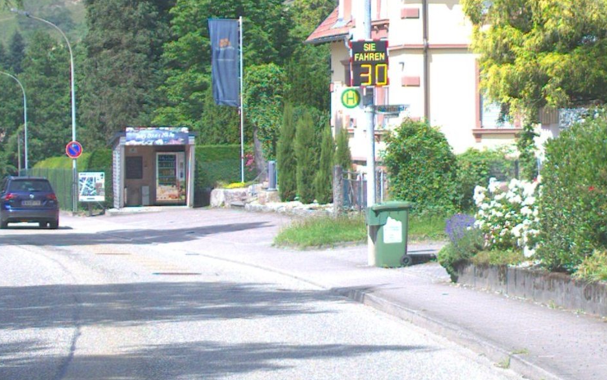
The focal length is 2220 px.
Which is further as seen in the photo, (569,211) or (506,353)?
(569,211)

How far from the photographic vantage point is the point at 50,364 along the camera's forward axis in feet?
60.9

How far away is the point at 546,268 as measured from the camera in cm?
2608

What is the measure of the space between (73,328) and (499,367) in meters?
6.16

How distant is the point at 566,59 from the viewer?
26849mm

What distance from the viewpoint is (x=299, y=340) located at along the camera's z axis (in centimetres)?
2125

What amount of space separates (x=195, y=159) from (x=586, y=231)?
56468mm

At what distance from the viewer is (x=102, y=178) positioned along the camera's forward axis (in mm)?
79970

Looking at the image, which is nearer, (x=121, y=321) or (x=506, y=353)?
(x=506, y=353)

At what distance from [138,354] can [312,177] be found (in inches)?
2037

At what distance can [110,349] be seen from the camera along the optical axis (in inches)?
789

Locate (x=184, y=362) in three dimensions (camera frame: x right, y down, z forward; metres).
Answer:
(-1.00, 1.44, 18.68)

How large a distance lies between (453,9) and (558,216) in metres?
38.0

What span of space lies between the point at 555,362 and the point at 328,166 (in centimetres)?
5147

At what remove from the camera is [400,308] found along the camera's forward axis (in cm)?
2646

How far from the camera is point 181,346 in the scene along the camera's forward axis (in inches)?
797

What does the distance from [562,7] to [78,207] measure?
43184mm

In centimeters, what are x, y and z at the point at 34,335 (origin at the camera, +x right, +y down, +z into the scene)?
(-267, 143, 2205)

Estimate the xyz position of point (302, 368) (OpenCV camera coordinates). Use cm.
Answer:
(-1, 144, 1802)

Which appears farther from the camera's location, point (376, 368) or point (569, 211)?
point (569, 211)

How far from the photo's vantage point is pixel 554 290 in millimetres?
24981
